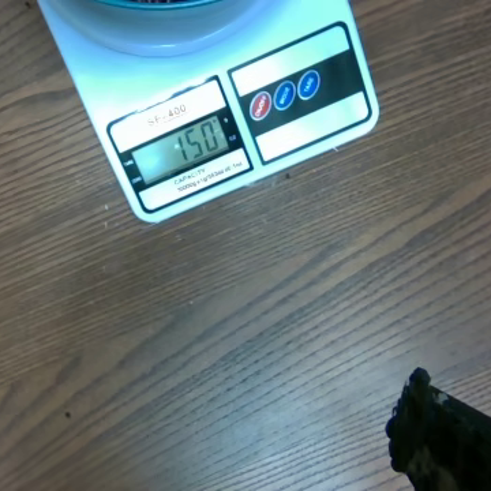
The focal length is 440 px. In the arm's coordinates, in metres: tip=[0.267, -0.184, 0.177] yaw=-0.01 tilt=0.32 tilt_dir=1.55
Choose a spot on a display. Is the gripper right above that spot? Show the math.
Display: at (197, 142)
Going straight down, the gripper lands at: (191, 259)
Error right in the picture ~ 0.002 m
Error up in the picture ~ 0.071 m
Picture right, in the arm's axes = (cos(yaw), sin(yaw)) = (cos(-0.01), sin(-0.01)) = (1.000, -0.010)
Picture up, in the arm's axes = (-sin(yaw), cos(yaw)) = (0.010, 1.000)
Move = error right * picture right + error up * picture up = 0.002 * (1.000, -0.010) + 0.071 * (0.010, 1.000) = (0.003, 0.071) m
Target = tip + move = (0.267, -0.184) + (0.003, 0.071) = (0.270, -0.113) m
Length of the move = sqrt(0.003**2 + 0.071**2) = 0.071 m
Lined up (within 0.02 m)? 0.071 >= 0.02, so no
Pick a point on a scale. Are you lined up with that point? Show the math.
Scale: at (224, 83)
Going straight down, the gripper lands at: (191, 259)
Error right in the picture ~ 0.017 m
Error up in the picture ~ 0.102 m
Picture right, in the arm's axes = (cos(yaw), sin(yaw)) = (cos(-0.01), sin(-0.01)) = (1.000, -0.010)
Picture up, in the arm's axes = (-sin(yaw), cos(yaw)) = (0.010, 1.000)
Move = error right * picture right + error up * picture up = 0.017 * (1.000, -0.010) + 0.102 * (0.010, 1.000) = (0.018, 0.102) m
Target = tip + move = (0.267, -0.184) + (0.018, 0.102) = (0.285, -0.082) m
Length of the move = sqrt(0.018**2 + 0.102**2) = 0.104 m
Lined up (within 0.02 m)? 0.104 >= 0.02, so no
